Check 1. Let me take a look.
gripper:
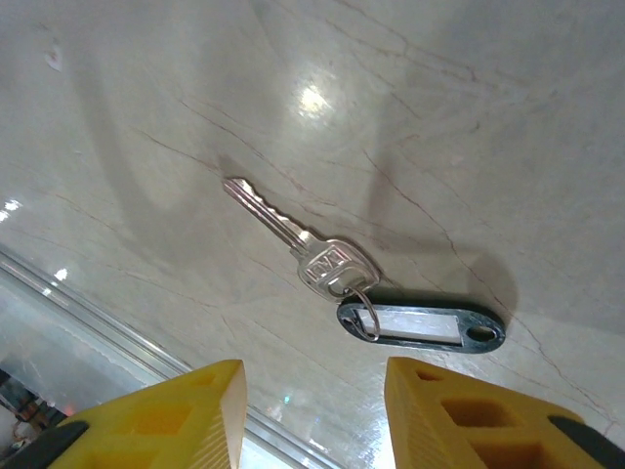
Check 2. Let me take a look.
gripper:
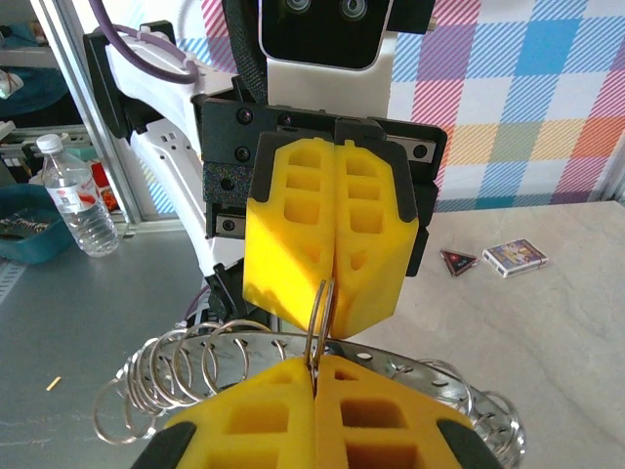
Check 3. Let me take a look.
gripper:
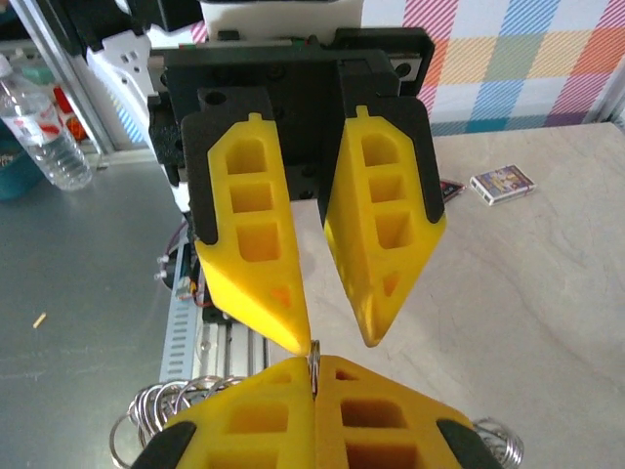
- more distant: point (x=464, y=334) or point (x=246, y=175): point (x=464, y=334)
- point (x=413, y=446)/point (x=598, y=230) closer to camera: point (x=413, y=446)
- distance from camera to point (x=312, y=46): 131 mm
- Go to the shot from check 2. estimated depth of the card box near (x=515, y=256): 654 mm
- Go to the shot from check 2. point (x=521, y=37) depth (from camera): 634 mm
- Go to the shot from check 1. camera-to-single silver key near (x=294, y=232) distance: 114 mm
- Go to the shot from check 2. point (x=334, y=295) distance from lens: 92 mm
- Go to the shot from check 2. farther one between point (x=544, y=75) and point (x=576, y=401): point (x=544, y=75)
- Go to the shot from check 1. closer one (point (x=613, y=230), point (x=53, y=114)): point (x=613, y=230)
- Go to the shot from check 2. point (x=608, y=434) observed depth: 449 mm
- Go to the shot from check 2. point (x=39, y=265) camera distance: 702 mm
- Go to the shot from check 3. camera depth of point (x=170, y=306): 535 mm
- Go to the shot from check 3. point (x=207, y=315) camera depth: 516 mm
